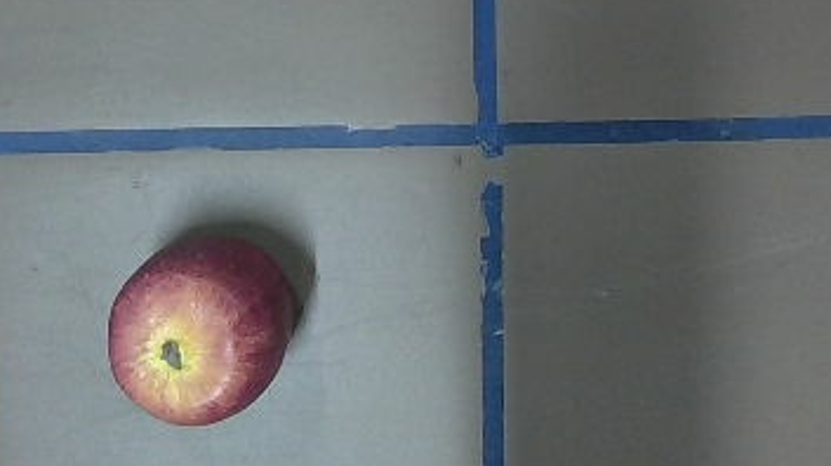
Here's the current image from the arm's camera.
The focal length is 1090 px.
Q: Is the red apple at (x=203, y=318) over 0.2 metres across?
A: no
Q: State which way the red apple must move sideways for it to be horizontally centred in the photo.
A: right
